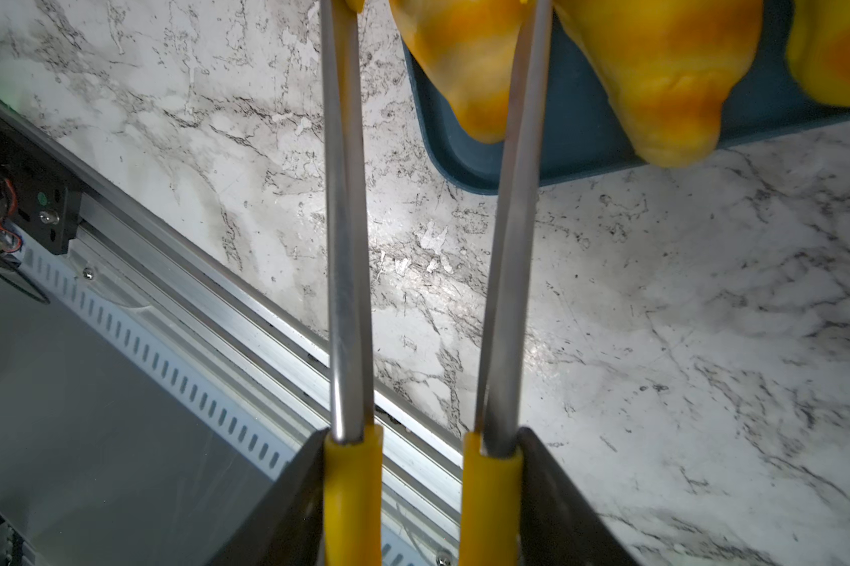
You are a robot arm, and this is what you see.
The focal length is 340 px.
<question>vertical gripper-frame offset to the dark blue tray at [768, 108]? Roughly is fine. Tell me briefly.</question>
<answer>Approximately 3 inches up.</answer>
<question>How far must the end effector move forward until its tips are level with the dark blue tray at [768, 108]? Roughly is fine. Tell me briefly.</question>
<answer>About 4 inches along the axis.</answer>
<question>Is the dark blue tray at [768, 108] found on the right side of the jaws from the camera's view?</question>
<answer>Yes.</answer>
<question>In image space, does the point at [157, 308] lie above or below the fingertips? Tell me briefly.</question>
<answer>In the photo, the point at [157, 308] is above the fingertips.</answer>
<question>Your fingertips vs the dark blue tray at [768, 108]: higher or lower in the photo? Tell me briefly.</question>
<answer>In the photo, the fingertips appear lower than the dark blue tray at [768, 108].</answer>
